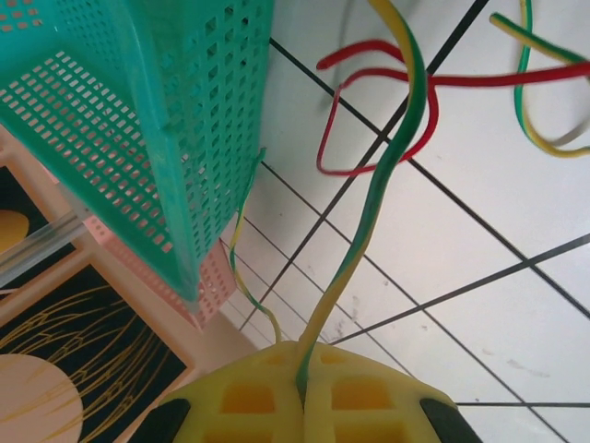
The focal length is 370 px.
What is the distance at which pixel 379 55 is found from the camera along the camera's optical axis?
169mm

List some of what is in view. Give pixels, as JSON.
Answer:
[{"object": "red cable", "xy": [392, 73]}, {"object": "yellow-green cable", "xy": [383, 171]}]

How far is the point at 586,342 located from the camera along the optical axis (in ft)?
0.632

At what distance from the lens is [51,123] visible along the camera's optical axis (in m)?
0.345

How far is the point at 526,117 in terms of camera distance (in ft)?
0.473

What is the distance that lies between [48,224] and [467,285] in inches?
32.32

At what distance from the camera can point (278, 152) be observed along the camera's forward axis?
0.879 feet

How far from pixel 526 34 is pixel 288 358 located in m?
0.137

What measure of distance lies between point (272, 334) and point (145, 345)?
324 mm

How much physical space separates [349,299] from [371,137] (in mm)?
180

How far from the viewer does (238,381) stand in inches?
2.79

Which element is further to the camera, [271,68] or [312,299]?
[312,299]

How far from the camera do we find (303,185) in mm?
275

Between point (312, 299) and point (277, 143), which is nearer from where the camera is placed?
point (277, 143)

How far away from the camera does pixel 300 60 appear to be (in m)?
0.202

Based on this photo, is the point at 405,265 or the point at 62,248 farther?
the point at 62,248

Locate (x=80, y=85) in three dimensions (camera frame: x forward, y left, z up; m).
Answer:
(0.362, 0.215, 0.140)

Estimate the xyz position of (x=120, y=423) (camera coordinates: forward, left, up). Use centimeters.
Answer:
(68.0, 32.9, -37.2)
